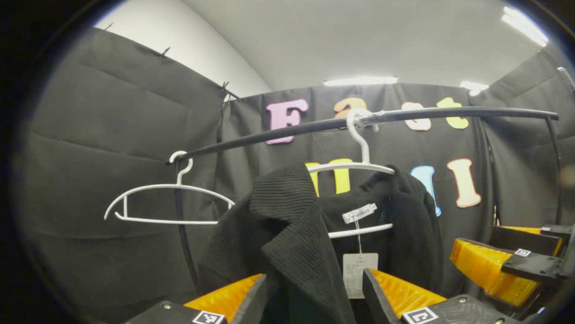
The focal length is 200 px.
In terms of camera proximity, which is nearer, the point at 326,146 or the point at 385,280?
the point at 385,280

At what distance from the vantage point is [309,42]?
2.030 metres

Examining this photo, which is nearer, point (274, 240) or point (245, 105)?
point (274, 240)

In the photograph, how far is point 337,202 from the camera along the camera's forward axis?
268 mm

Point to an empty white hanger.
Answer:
(167, 197)

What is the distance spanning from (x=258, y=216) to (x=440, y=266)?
1.166ft

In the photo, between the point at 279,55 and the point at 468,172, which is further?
the point at 279,55

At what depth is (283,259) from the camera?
0.141m

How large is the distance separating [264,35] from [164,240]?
8.127 feet

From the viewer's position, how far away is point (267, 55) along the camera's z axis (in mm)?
2266

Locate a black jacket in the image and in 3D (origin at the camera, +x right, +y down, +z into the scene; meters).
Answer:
(301,258), at (0.010, 0.090, 0.142)

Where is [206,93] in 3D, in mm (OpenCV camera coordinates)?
(-628, -599, 1319)

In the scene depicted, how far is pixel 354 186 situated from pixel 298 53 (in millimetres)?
2222

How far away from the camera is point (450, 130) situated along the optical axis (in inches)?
31.00

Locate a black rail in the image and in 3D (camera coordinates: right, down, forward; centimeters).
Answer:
(441, 115), at (22.9, -8.8, 21.9)

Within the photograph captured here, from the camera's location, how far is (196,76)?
123.1 centimetres

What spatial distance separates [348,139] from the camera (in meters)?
1.045

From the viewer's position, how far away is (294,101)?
130.1 cm

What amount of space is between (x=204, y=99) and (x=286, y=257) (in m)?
1.451

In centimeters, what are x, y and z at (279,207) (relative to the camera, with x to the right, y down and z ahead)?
(-0.8, 4.8, 17.8)
